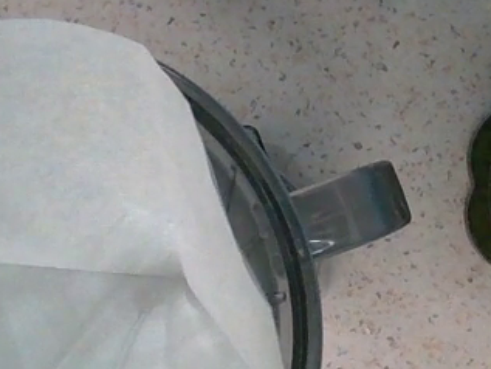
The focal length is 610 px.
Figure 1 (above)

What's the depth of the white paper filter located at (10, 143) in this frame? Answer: Estimated at 0.120 m.
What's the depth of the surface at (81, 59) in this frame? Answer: I'd say 0.105 m.
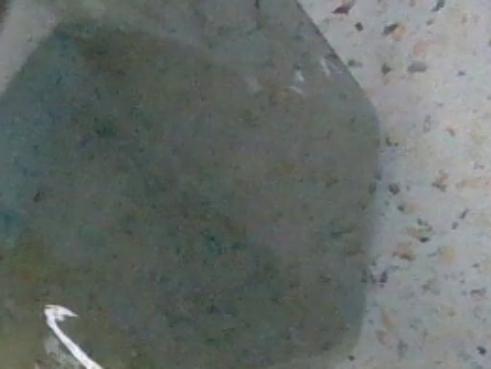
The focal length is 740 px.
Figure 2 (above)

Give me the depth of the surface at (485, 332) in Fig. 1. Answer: 0.260 m, roughly.
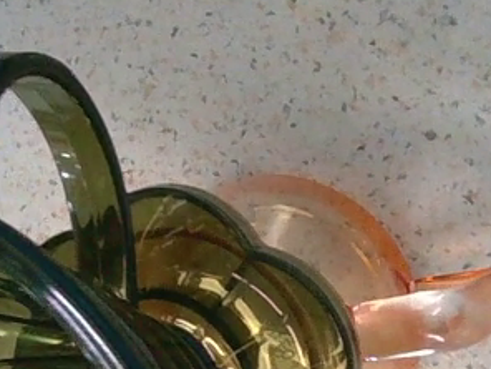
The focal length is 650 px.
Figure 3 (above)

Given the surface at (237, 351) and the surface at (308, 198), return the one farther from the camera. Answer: The surface at (308, 198) is the farther one.
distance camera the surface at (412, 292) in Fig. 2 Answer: Roughly 0.119 m.
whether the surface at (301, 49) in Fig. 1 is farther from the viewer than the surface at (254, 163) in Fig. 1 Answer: Yes.
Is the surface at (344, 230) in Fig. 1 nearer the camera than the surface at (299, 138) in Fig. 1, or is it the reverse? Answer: Pretty sure it's the surface at (344, 230) in Fig. 1.
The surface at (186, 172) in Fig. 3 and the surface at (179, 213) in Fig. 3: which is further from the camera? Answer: It's the surface at (186, 172) in Fig. 3.
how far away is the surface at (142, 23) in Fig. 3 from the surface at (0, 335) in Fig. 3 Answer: approx 0.165 m
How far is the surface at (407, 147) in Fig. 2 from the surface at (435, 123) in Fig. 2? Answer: About 0.006 m, straight-line.
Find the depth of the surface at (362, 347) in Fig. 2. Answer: Close to 0.120 m.
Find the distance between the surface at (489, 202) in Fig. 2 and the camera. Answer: About 0.119 m.
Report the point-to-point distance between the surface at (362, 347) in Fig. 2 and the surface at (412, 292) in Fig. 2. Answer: About 0.012 m, straight-line.
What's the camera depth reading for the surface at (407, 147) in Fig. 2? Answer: It's roughly 0.124 m from the lens.
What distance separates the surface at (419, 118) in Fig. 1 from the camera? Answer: I'd say 0.265 m.
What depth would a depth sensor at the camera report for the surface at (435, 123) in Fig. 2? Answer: The depth is 0.124 m.
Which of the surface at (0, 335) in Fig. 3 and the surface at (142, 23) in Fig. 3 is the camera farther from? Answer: The surface at (142, 23) in Fig. 3 is the farther one.
